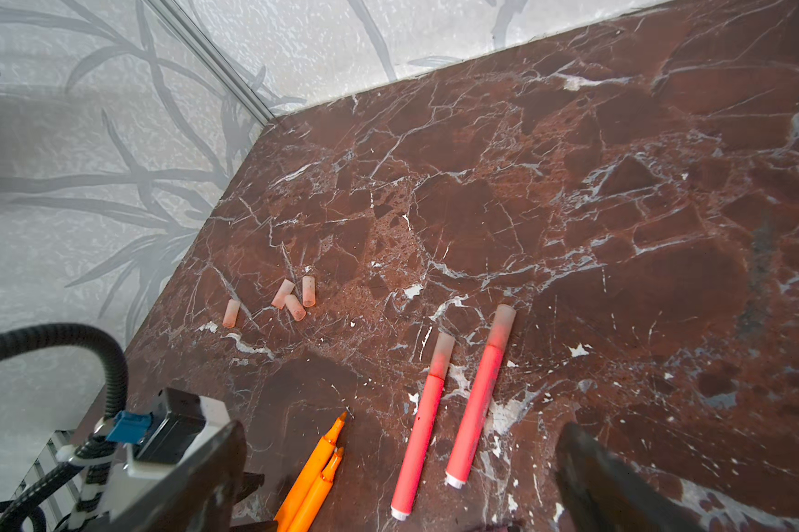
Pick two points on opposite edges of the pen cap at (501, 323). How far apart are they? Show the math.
True size: about 3.4 cm
Endpoints: (495, 347), (507, 306)
Apparent size = sqrt((507 - 495)^2 + (347 - 306)^2) = 43 px
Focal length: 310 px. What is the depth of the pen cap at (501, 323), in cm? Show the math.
Depth = focal length * true size / apparent size = 310 * 3.4 / 43 = 24.5 cm
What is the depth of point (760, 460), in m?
0.17
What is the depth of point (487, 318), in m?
0.28
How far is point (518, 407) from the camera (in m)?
0.24
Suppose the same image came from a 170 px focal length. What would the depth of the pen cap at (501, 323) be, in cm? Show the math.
Depth = focal length * true size / apparent size = 170 * 3.4 / 43 = 13.4 cm
